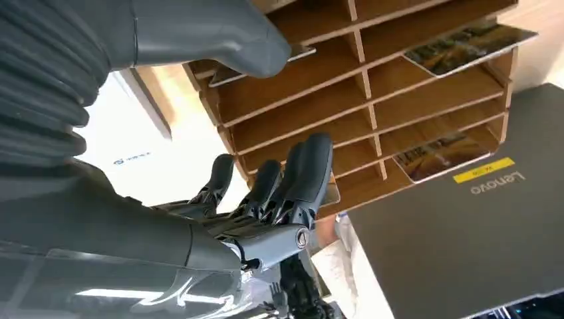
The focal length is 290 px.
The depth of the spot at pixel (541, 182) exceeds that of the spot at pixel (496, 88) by 4.6 inches.
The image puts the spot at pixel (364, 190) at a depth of 9.3 inches.
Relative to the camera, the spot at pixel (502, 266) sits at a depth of 11.3 inches.
